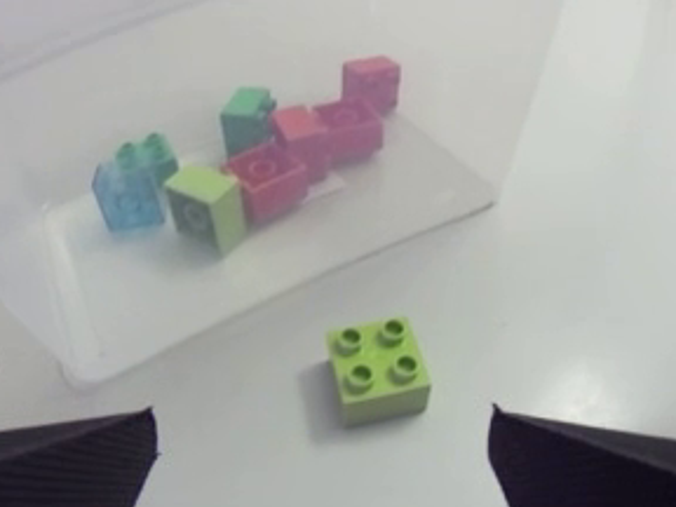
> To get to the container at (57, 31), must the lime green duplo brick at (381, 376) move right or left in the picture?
left
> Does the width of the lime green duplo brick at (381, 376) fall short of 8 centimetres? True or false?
True.
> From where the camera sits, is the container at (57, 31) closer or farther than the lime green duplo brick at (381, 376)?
closer
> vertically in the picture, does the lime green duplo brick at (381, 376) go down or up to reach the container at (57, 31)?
up
